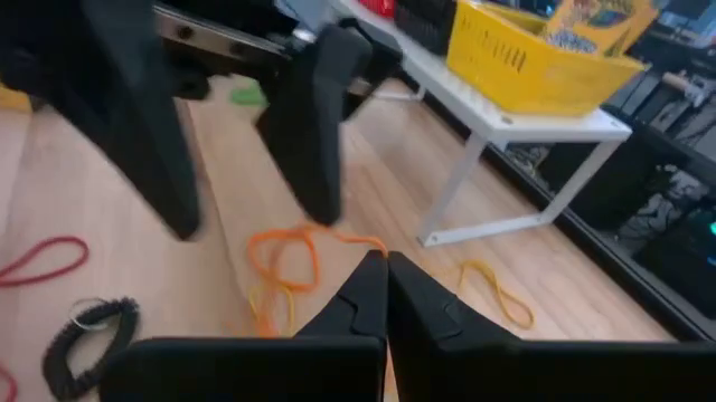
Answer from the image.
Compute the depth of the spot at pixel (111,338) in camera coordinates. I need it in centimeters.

21.1

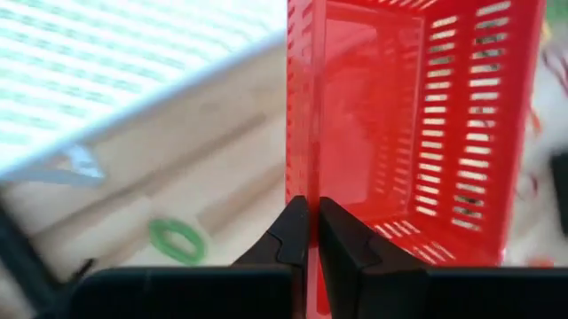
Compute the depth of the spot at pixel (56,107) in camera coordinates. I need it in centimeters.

28.4

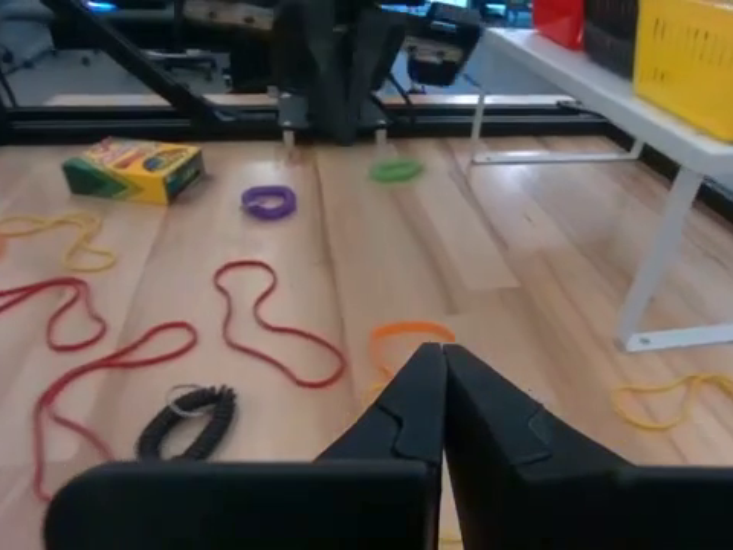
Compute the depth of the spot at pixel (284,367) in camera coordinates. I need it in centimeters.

29.5

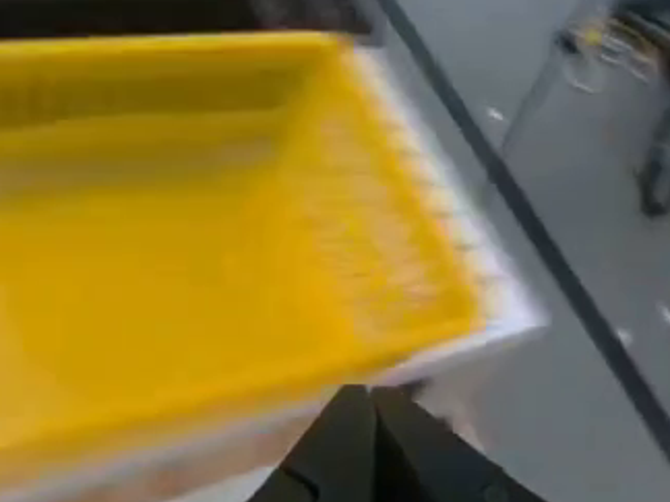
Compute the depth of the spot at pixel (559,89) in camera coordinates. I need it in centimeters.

213.7

